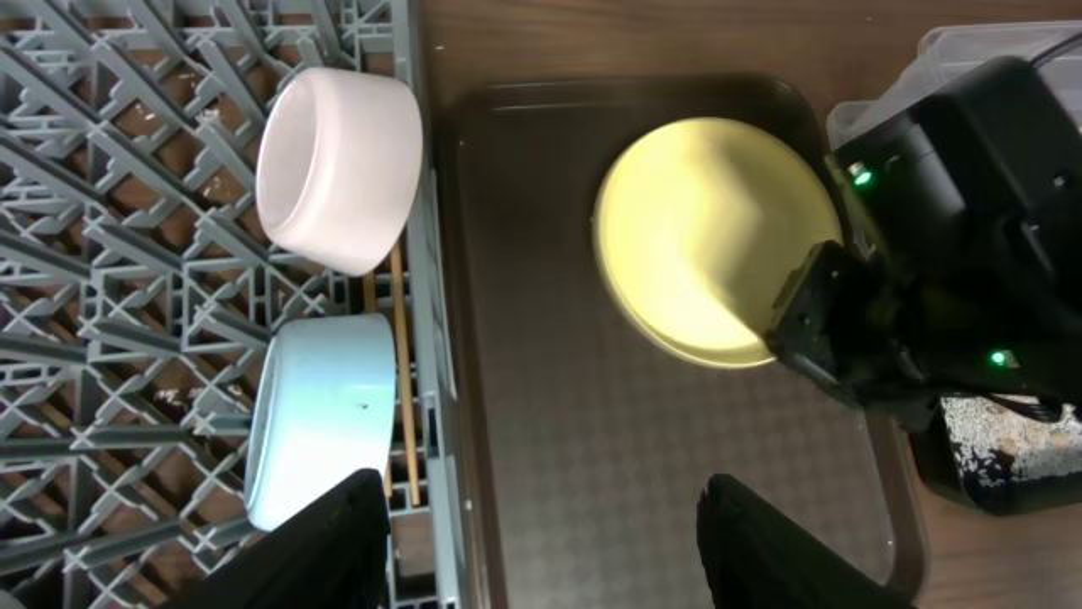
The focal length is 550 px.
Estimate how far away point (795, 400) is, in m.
0.392
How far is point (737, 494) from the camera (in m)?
0.082
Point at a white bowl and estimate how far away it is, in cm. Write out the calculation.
Position in the image: (344, 142)
Edges: (317, 261), (359, 73)
Span in pixels = √((359 - 317)² + (261 - 73)²) = 193 px
Real span ≈ 10.2 cm
Depth = focal length × real span / span in pixels = 550 × 10.2 / 193 = 29.1 cm
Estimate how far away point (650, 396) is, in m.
0.379
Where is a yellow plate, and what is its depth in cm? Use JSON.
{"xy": [715, 213], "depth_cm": 41.5}
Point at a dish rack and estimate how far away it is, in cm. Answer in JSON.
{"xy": [153, 295], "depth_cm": 34.3}
